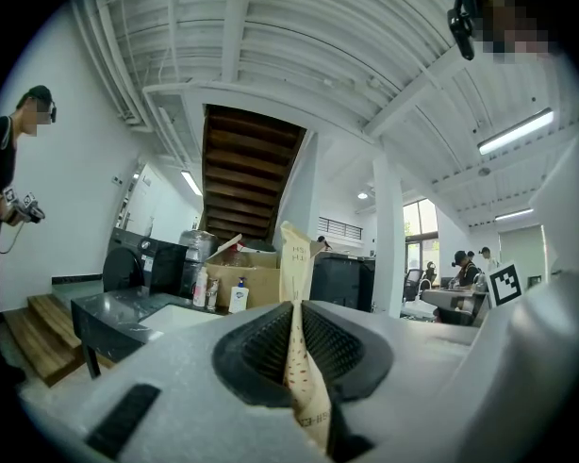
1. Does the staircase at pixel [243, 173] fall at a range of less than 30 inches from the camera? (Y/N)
N
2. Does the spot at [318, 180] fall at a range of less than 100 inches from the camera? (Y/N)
Y
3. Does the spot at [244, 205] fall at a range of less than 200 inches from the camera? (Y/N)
Y
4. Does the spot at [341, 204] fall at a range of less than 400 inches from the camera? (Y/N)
Y
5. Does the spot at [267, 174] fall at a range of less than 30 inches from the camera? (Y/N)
N
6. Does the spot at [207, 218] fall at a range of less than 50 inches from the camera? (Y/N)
N
